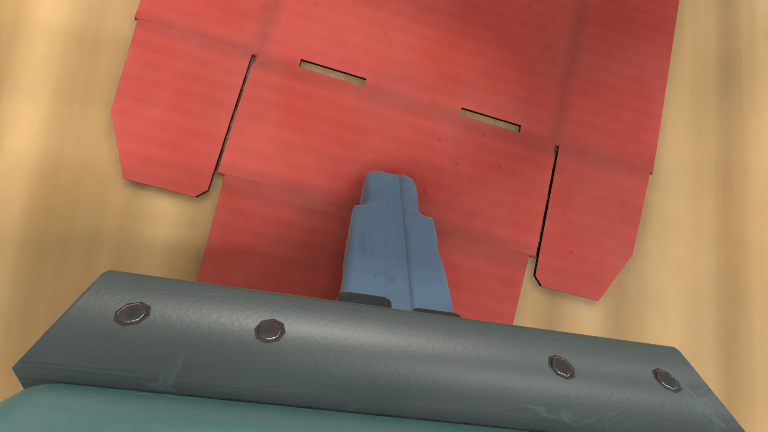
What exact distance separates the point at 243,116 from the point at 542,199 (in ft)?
0.46

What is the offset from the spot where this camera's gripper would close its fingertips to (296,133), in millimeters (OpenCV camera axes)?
(-39, -26, 4)

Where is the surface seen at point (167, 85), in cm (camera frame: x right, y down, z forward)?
(-9.1, -5.5, 15.1)

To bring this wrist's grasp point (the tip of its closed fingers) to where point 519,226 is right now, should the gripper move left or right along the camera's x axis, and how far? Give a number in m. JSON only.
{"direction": "right", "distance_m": 0.061}

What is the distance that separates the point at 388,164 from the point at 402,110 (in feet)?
0.09

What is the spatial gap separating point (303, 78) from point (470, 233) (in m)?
0.10

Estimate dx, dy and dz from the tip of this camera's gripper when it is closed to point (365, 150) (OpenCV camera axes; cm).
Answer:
(-0.9, -2.0, 0.7)

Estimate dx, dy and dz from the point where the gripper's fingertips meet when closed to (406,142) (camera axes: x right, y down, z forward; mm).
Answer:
(9, -24, 10)

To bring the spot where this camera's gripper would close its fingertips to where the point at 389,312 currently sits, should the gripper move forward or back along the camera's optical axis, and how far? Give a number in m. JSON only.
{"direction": "back", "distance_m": 0.086}

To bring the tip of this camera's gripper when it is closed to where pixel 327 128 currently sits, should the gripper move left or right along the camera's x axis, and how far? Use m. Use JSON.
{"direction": "left", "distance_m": 0.026}

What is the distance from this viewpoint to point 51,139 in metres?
0.15

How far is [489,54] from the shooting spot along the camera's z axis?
0.17 metres

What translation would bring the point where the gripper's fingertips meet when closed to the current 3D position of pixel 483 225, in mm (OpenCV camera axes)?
(44, 14, 10)

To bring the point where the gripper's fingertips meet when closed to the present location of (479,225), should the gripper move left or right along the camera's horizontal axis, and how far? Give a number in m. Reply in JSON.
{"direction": "right", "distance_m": 0.042}

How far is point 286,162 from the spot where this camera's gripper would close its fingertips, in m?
0.04

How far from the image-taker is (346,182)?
15.7 cm

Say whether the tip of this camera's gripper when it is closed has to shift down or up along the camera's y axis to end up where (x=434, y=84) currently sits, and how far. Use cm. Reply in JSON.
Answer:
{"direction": "up", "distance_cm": 5.1}

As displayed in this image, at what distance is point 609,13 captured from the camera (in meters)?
0.18

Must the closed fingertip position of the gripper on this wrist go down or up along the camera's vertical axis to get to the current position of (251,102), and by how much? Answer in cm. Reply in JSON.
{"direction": "up", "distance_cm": 4.0}

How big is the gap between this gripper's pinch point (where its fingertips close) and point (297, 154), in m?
0.04
